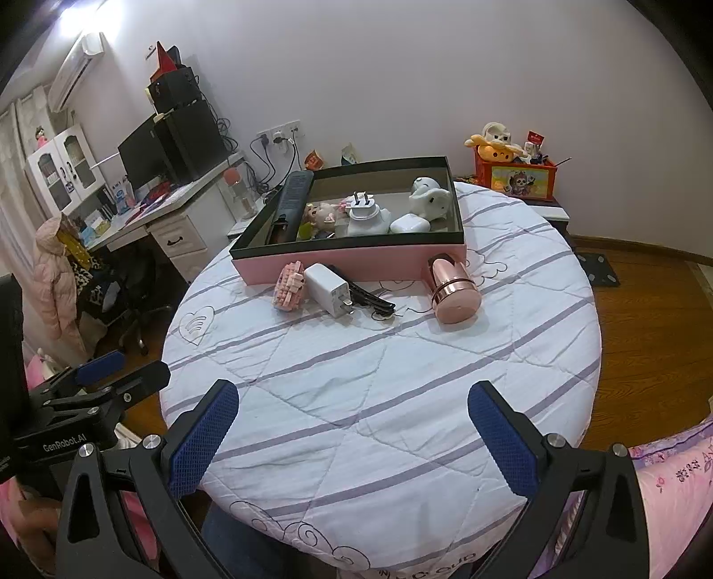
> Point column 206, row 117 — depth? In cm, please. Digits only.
95.3
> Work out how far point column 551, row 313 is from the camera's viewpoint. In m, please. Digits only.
0.213
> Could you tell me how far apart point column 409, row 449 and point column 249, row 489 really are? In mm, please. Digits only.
130
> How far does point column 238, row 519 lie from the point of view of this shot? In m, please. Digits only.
0.170
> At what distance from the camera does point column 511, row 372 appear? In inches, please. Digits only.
7.5
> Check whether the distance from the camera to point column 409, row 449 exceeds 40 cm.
no
